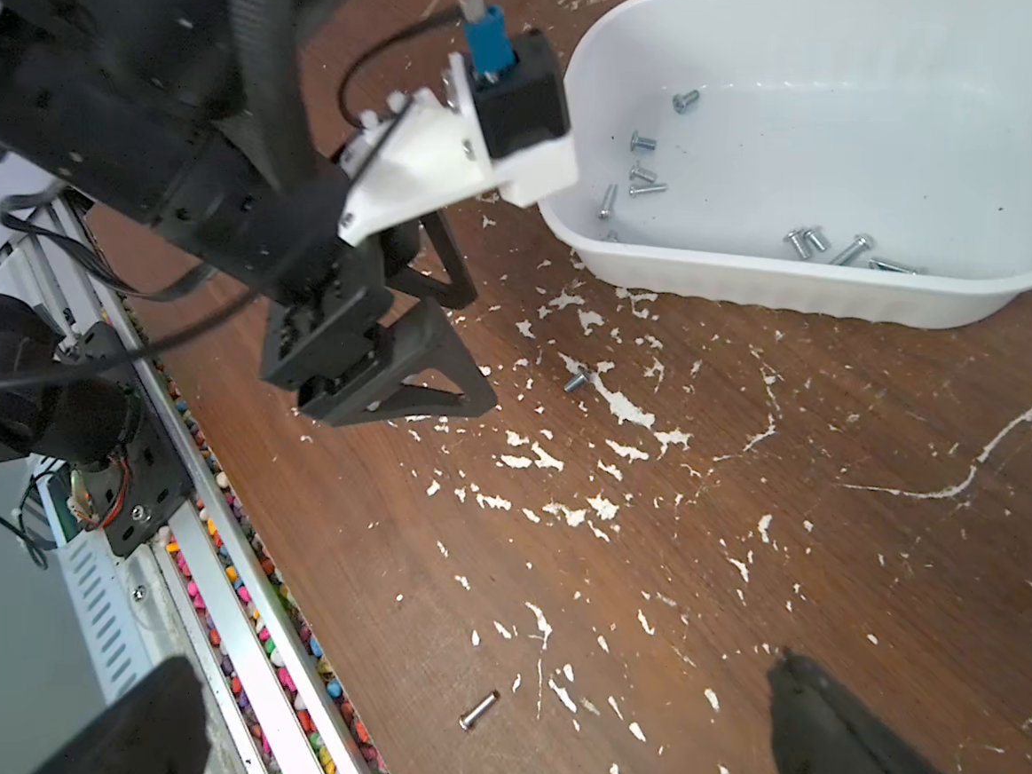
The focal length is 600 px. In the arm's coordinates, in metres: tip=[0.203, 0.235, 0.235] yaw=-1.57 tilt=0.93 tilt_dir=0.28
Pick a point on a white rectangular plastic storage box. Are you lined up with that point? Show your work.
White rectangular plastic storage box: at (910, 110)
Where the gripper would land if it went straight down: (644, 658)
Offset right in the image ≈ 0.171 m
Offset up in the image ≈ 0.261 m
Image right, in the arm's axes = (cos(yaw), sin(yaw)) = (cos(-1.57), sin(-1.57)) = (0.001, -1.000)
Image up, in the arm's axes = (-sin(yaw), cos(yaw)) = (1.000, 0.001)
Move = offset right * image right + offset up * image up = 0.171 * (0.001, -1.000) + 0.261 * (1.000, 0.001) = (0.261, -0.171) m
Target = tip + move = (0.203, 0.235) + (0.261, -0.171) = (0.464, 0.064) m
Length of the move = sqrt(0.261^2 + (-0.171)^2) = 0.312 m
Lined up (within 0.02 m)? 0.312 >= 0.02, so no
